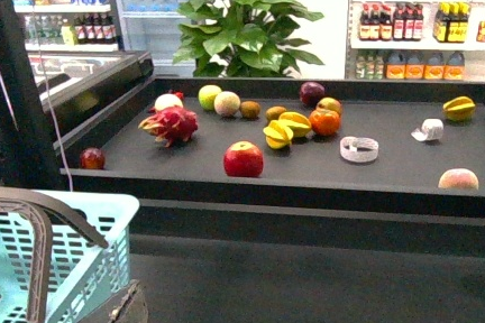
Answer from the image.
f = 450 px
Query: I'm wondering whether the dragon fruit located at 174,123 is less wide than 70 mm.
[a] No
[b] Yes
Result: a
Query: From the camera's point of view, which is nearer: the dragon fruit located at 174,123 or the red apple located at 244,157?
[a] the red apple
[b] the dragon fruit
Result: a
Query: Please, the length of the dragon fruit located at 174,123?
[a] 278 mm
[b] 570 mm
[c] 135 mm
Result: c
